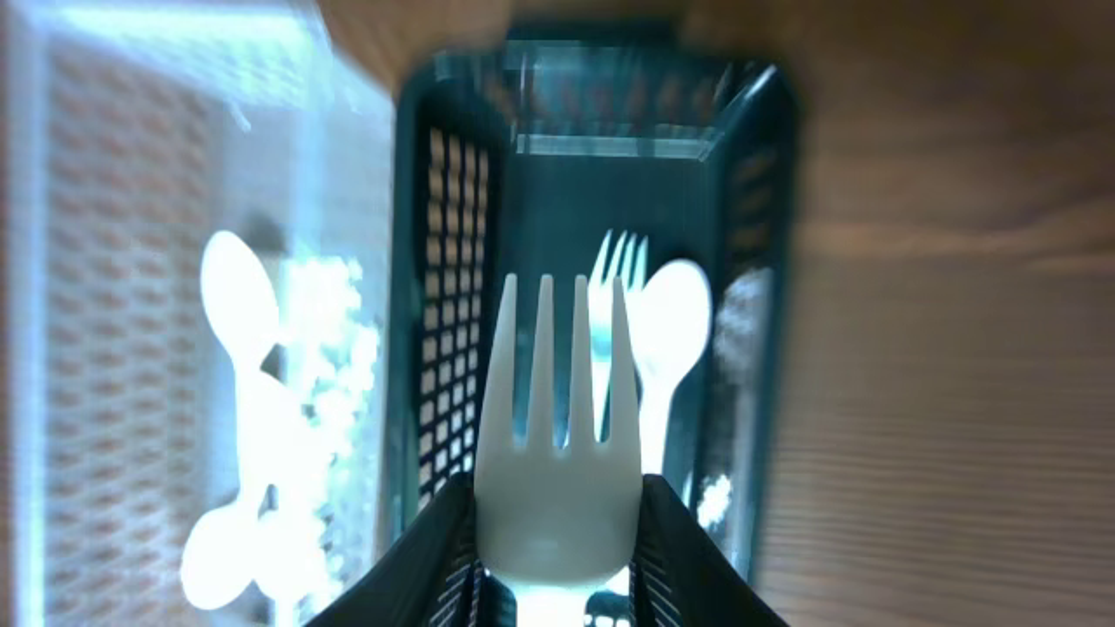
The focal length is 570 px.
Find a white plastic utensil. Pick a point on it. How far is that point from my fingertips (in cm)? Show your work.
Where the fingertips would meet: at (551, 518), depth ≈ 9.5 cm
White plastic utensil: at (560, 495), depth ≈ 8.9 cm
Forward = object depth - fingertip depth = 8.9 - 9.5 = -0.6 cm
Right of the fingertips ≈ 0.1 cm
Down from the fingertips ≈ -0.6 cm
Straight-line distance = √(forward² + right² + down²) = √((-0.6)² + 0.1² + (-0.6)²) = 0.9 cm
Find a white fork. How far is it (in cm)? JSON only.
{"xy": [629, 262], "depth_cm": 25.6}
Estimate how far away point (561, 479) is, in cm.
8.9
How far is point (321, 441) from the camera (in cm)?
28.9
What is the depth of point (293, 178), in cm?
28.6
